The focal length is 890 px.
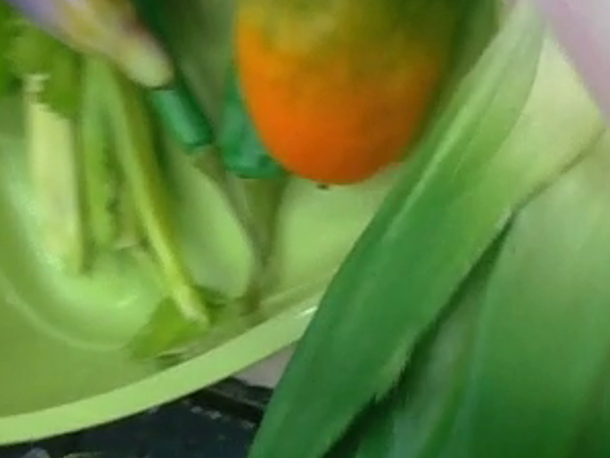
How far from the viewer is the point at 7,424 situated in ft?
0.96

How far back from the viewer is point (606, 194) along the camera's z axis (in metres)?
0.14

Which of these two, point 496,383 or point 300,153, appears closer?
point 496,383

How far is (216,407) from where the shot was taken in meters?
0.34

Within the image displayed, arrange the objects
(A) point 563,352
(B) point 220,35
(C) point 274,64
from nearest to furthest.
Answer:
(A) point 563,352
(C) point 274,64
(B) point 220,35

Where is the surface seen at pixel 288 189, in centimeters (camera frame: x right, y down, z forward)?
(-0.5, -1.3, 31.4)

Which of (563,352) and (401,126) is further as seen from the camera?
(401,126)

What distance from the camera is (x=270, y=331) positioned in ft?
0.76

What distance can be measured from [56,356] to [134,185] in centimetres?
7.9

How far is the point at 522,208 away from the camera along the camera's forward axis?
0.468 feet

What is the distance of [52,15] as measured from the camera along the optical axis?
0.28 m

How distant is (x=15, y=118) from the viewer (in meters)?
0.37

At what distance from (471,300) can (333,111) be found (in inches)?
4.49

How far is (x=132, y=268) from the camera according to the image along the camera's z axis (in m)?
0.36

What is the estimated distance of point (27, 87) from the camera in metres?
0.34

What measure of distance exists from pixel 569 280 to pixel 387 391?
35mm

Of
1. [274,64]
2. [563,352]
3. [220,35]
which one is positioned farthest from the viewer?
[220,35]

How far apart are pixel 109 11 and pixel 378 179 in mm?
99

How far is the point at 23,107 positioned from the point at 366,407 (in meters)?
0.26

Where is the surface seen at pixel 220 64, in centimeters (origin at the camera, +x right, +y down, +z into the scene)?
(-2.9, -5.8, 32.4)

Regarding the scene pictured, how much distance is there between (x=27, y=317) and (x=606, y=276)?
0.28m

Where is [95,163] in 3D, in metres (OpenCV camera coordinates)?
(-0.076, -0.024, 0.335)

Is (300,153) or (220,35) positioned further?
(220,35)
